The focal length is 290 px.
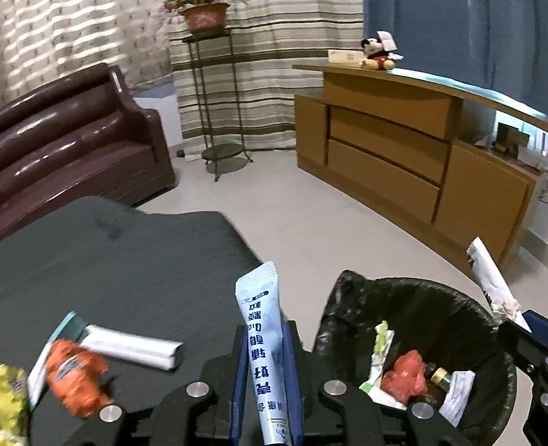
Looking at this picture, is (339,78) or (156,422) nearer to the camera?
(156,422)

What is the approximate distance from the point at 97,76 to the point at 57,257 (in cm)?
192.0

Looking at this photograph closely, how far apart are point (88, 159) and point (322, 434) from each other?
6.322 ft

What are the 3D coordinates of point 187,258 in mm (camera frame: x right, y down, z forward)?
(-76, 31, 244)

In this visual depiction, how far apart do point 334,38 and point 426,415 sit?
2000mm

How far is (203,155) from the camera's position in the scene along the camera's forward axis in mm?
1796

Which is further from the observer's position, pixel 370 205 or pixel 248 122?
pixel 248 122

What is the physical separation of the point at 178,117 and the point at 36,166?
1.133m

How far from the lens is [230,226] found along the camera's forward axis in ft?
0.934

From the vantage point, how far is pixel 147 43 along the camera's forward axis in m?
1.646

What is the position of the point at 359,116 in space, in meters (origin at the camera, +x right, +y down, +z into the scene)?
(0.378, -0.482, 1.175)

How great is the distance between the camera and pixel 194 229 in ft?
0.925

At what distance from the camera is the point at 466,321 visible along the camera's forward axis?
29.1 centimetres

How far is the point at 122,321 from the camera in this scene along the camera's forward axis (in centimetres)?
18.7

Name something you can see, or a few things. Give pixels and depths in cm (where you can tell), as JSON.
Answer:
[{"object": "light blue tube", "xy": [261, 323], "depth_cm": 11.0}, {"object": "wooden cabinet", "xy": [401, 155], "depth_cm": 106.2}, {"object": "brown sofa", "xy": [28, 155]}, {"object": "black-lined trash bin", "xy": [489, 323]}, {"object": "yellow wrapper", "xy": [7, 411]}, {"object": "orange wrapper", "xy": [77, 376], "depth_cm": 11.4}]

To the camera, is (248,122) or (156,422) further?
(248,122)

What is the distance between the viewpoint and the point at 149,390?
14.1 cm

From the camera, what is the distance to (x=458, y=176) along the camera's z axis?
2.782 ft
